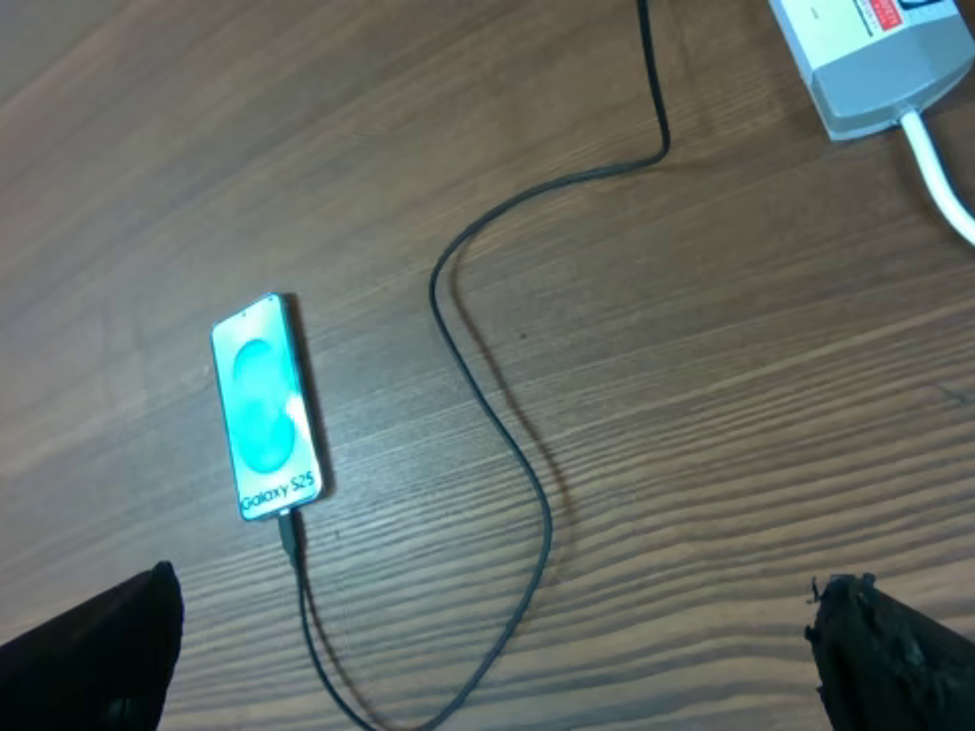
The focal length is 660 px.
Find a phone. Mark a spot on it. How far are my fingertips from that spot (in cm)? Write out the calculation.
Where the fingertips would meet: pixel (498, 605), depth ≈ 9.5 cm
Phone: pixel (254, 344), depth ≈ 45.2 cm
Ahead = object depth - fingertip depth = 45.2 - 9.5 = 35.7 cm
Right of the fingertips ≈ -16.8 cm
Down from the fingertips ≈ -4.8 cm
Distance = sqrt(ahead^2 + right^2 + down^2) = sqrt(35.7^2 + (-16.8)^2 + (-4.8)^2) = 39.7 cm
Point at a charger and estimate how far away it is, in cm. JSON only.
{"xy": [882, 51], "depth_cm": 30.3}
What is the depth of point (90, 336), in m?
0.542
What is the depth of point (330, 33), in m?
0.487
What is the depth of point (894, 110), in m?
0.305
